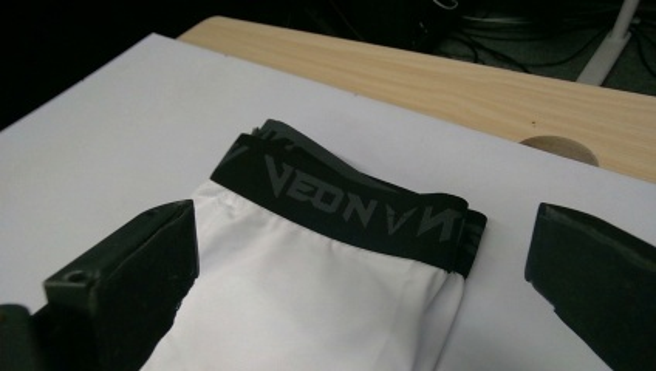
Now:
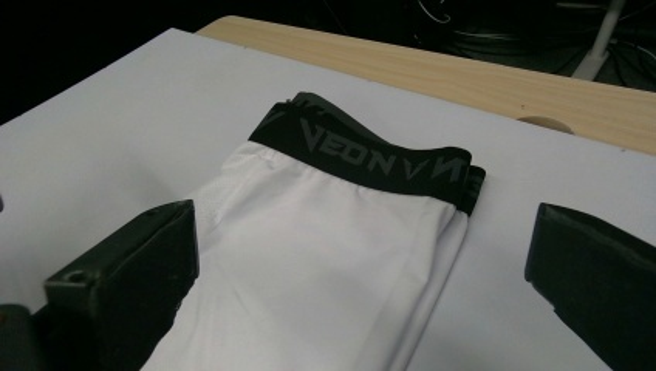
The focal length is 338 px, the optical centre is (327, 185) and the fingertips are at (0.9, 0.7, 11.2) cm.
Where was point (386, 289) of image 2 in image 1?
out of view
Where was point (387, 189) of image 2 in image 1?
[365, 246]
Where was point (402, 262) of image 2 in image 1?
[382, 342]
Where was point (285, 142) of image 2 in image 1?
[247, 185]
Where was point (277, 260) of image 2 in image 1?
[238, 330]
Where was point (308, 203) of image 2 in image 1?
[274, 260]
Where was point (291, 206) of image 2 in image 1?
[254, 263]
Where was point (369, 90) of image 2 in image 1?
[355, 106]
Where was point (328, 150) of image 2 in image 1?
[297, 195]
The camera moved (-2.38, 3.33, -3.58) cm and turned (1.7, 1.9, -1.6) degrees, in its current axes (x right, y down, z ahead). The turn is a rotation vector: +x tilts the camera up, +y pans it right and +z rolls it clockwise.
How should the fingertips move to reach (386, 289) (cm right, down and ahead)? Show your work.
Same point in image 1: out of view, so can't triangulate
Depth: about 18.0 cm
Right of the camera = (x - centre x) * depth / focal length = (386 - 327) * 18.0 / 338 = 3.1 cm
Down from the camera = (y - centre y) * depth / focal length = (289 - 185) * 18.0 / 338 = 5.5 cm
Offset = (right, down, depth) - fingertips = (3.1, 5.5, 18.0) - (0.9, 0.7, 11.2) = (2.2, 4.8, 6.8) cm
Would the fingertips close on that exact spot? no
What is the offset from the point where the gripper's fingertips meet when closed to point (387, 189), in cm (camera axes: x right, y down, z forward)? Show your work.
Same point in image 1: (365, 246)
Lens distortion: small
Corrected for the turn = (365, 246) rotated by (-1.7, -1.9, 1.6) degrees = (352, 257)
Shift in y = 257 - 189 = 68 px
Pixels from centre = 257 - 185 = 72 px
Depth = (focal length * move down - pixels from centre * move ahead) / shift = (338 * 3.33 - 72 * (-3.58)) / 68 = (1125.54 - (-257.76)) / 68 = 1383.3 / 68 = 20.3 cm
Right of the camera = (x - centre x) * depth / focal length = (387 - 327) * 20.3 / 338 = 3.6 cm
Down from the camera = (y - centre y) * depth / focal length = (189 - 185) * 20.3 / 338 = 0.2 cm
Offset = (right, down, depth) - fingertips = (3.6, 0.2, 20.3) - (0.9, 0.7, 11.2) = (2.7, -0.5, 9.1) cm
Would the fingertips close on that exact spot? no
